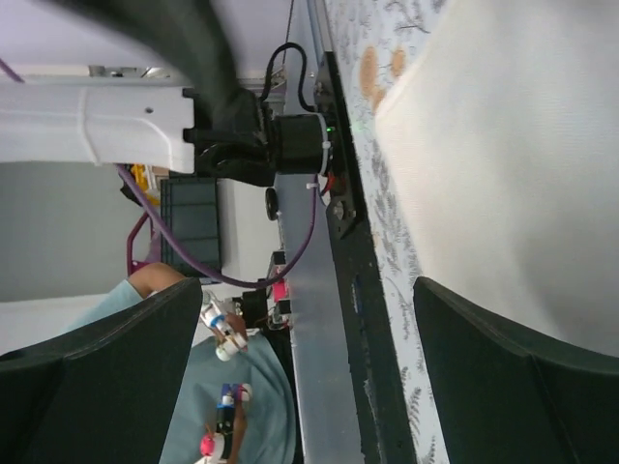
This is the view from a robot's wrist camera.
In this photo, of point [269, 86] and point [539, 385], the one closer to the camera is point [539, 385].
The distance between the camera and point [461, 175] comes out to 19.3 cm.
Of point [340, 254] and point [246, 268], the more remote from the camera is point [246, 268].
Point [340, 254] and point [539, 385] sit about 35.0 cm from each other.
The estimated distance from point [461, 175] to point [480, 423] is 13.3 cm.
